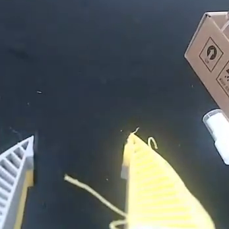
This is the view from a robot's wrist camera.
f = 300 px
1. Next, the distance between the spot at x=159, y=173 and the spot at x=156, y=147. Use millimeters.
approximately 145 mm
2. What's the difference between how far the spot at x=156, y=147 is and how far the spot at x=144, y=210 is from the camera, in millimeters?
approximately 160 mm
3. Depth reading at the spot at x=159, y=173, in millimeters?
approximately 112 mm
